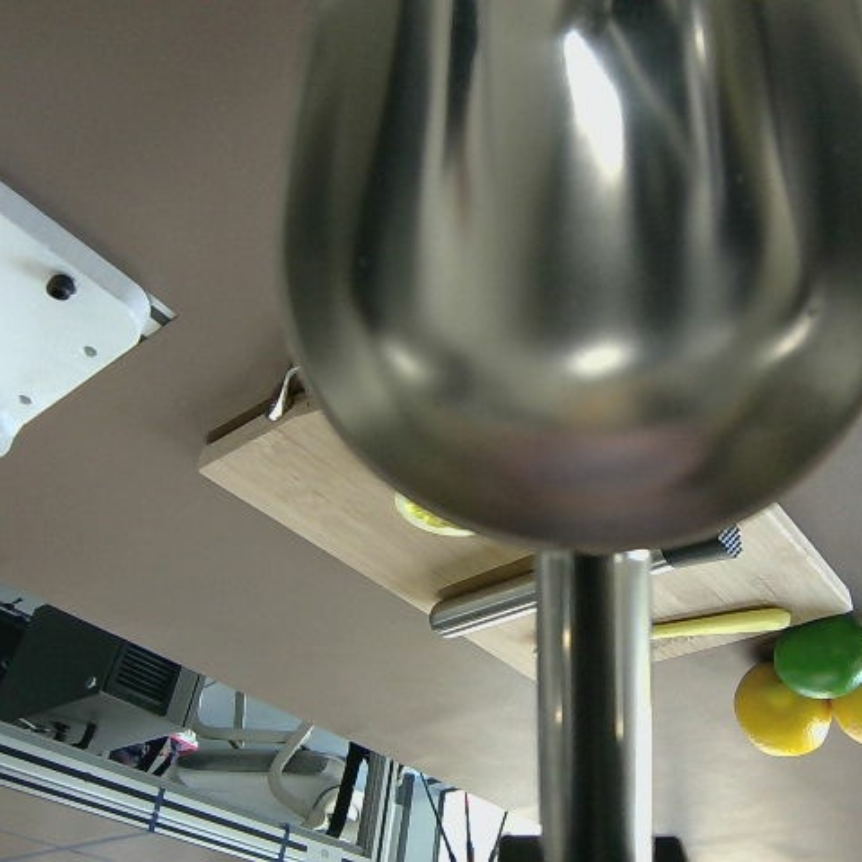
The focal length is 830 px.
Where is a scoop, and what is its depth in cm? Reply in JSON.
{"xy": [593, 237], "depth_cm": 10.7}
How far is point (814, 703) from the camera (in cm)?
56.9
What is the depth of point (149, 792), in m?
1.20
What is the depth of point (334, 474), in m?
0.44
